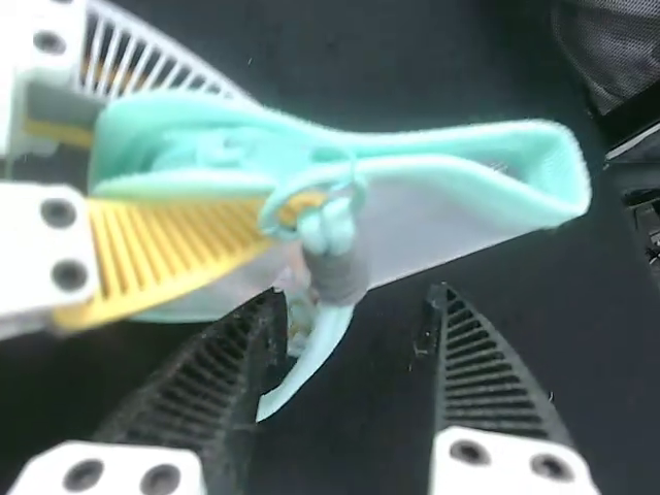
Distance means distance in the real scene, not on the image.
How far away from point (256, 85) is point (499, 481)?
315 millimetres

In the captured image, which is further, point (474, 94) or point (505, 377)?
point (474, 94)

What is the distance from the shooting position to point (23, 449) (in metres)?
0.24

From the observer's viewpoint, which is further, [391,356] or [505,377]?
[391,356]

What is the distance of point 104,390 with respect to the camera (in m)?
0.26

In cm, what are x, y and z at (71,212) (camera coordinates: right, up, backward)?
(-4.2, 0.5, -7.9)

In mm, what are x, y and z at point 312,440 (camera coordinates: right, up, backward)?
(-7, -128, -301)

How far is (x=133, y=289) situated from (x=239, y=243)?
0.03 m

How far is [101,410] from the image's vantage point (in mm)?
260

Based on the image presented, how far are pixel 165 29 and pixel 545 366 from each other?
38.4 cm

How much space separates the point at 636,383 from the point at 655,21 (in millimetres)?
352

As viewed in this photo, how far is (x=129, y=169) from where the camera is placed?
0.11 metres

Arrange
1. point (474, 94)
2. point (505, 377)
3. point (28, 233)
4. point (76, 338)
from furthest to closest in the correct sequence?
point (474, 94), point (76, 338), point (505, 377), point (28, 233)

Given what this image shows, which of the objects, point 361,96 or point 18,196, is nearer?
point 18,196

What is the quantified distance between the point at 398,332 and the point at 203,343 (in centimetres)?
25.5

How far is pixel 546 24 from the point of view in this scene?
1.568 ft

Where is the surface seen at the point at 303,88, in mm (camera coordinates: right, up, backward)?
(-15, 115, -354)

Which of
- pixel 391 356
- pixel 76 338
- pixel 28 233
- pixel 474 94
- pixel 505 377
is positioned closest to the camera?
pixel 28 233

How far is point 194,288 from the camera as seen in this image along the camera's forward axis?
0.310 ft

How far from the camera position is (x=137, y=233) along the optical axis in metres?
0.09

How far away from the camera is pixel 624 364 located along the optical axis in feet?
1.36

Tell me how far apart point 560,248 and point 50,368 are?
397 millimetres

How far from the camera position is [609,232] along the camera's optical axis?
1.457 ft
